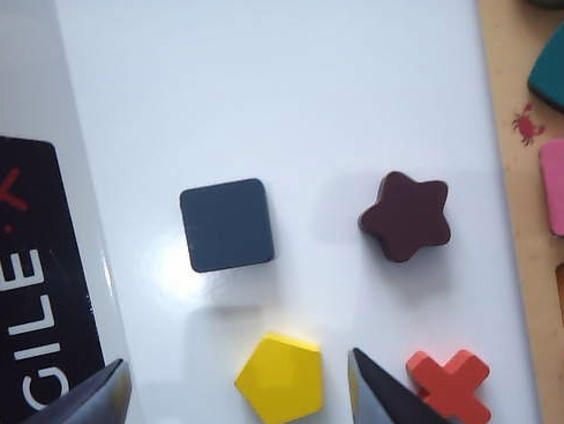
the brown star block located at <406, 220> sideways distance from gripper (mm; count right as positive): 59
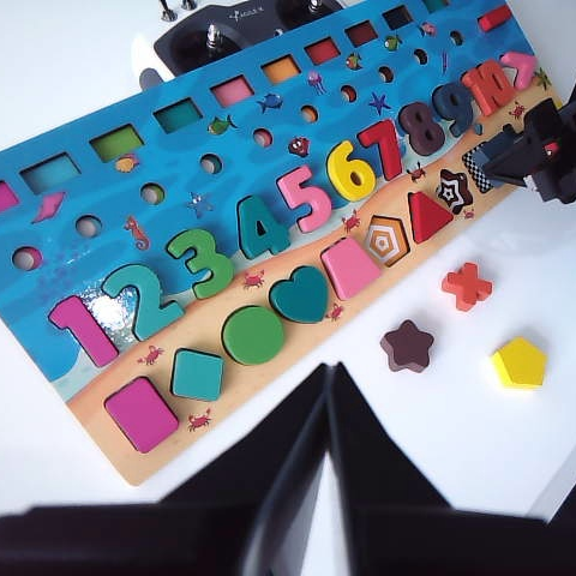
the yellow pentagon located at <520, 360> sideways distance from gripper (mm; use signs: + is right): 106
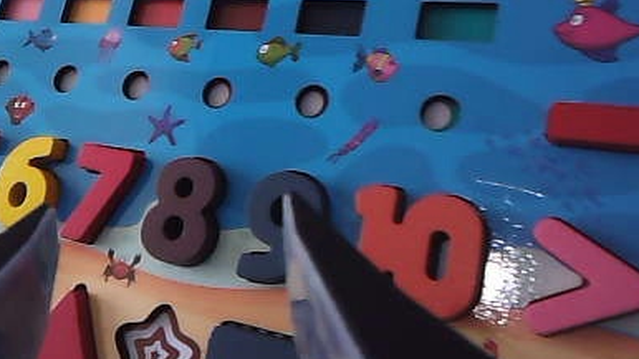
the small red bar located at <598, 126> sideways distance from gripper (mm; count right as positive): 120
